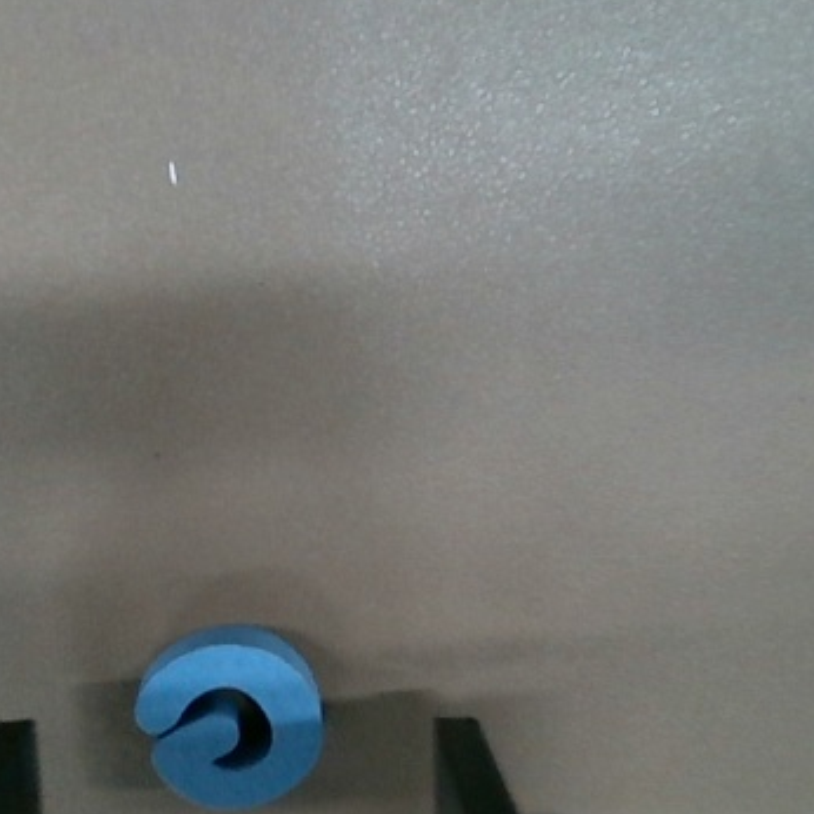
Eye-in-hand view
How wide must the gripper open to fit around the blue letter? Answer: Edge to edge, the blue letter spans 3.1 cm.
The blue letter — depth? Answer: From the viewpoint of this photo, the blue letter is 15.6 cm away.
